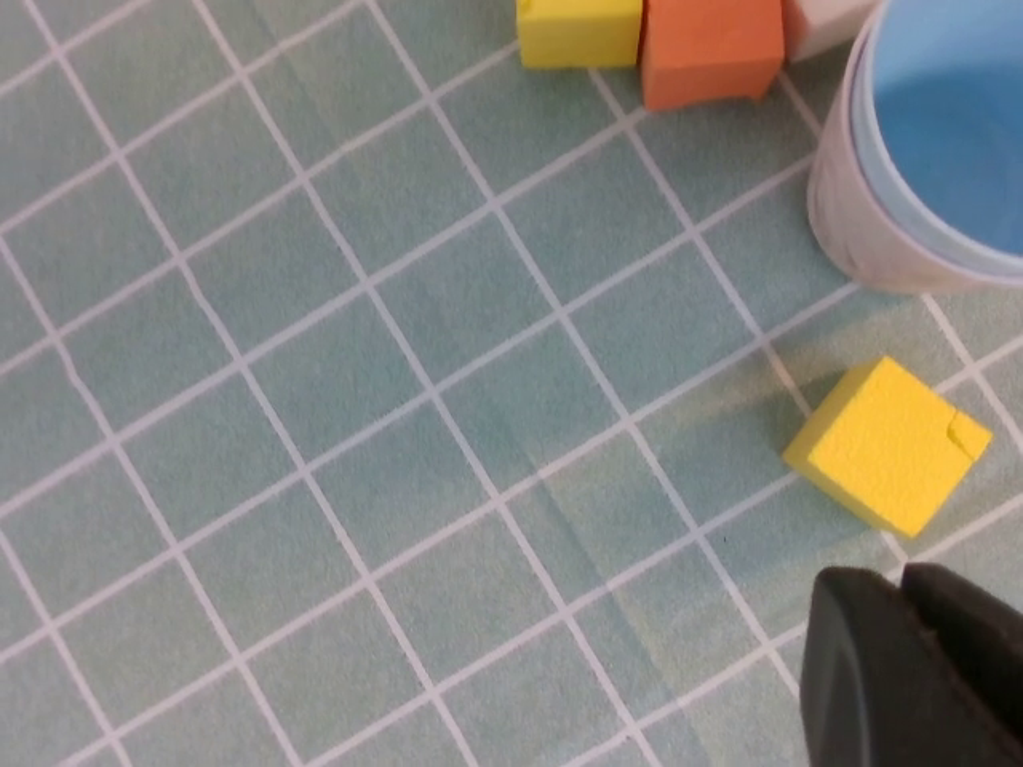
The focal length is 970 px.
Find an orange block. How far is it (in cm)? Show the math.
Location: (708, 48)
Edge pixels: (643, 55), (784, 55)
Apparent size = 784 - 643 = 141 px
Actual size ≈ 4.0 cm
Depth = focal length × actual size / apparent size = 970 × 4.0 / 141 = 27.5 cm
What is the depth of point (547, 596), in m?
0.304
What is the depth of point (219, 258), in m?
0.324
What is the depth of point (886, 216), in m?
0.218
